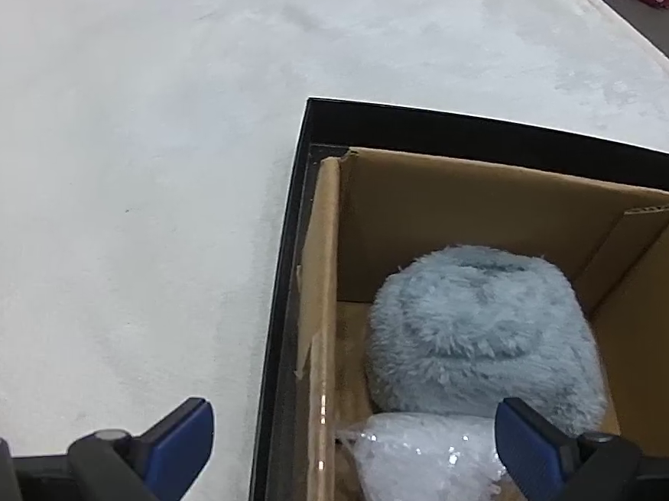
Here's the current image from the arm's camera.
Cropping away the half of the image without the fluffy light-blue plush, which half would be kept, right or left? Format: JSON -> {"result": "right"}
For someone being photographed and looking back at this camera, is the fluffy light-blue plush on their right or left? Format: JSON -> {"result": "left"}
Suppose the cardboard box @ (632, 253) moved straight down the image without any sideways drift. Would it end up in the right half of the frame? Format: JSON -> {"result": "yes"}
